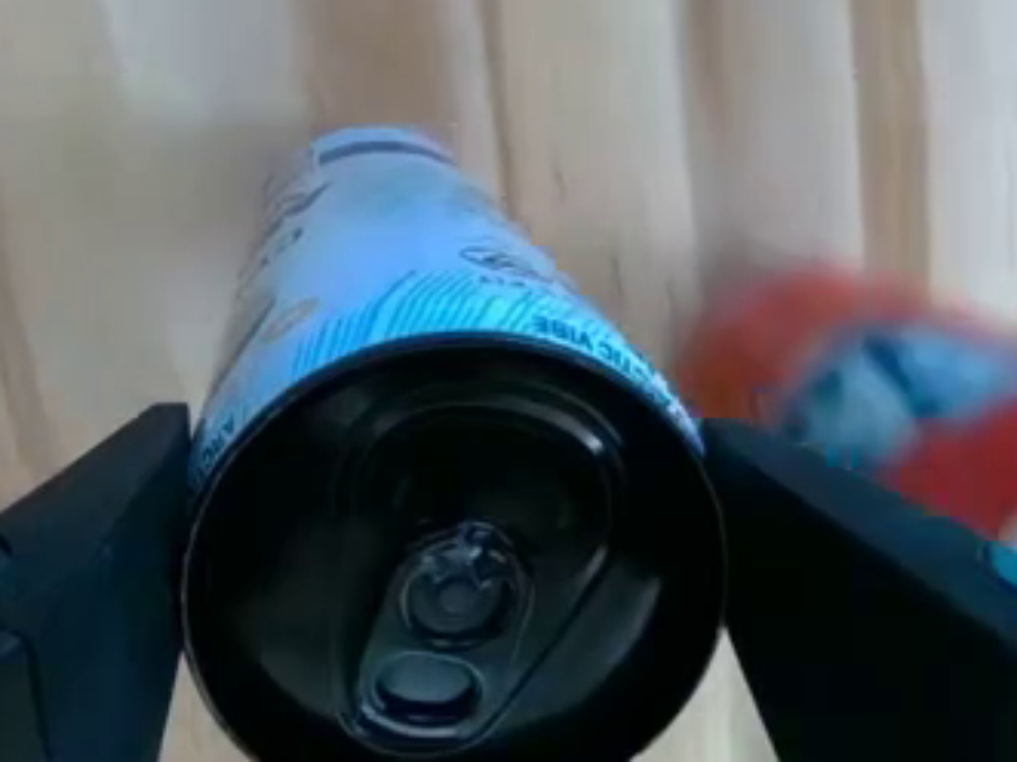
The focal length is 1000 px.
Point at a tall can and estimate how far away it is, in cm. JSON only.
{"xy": [453, 563], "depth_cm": 9.5}
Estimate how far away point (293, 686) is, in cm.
9.8
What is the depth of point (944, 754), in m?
0.07
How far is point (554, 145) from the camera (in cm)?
24.5
